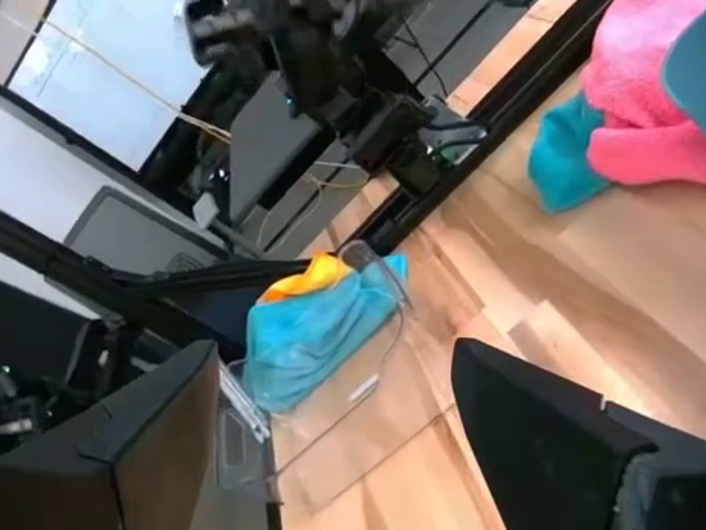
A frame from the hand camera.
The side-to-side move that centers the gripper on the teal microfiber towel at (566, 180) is 23.6 cm right.
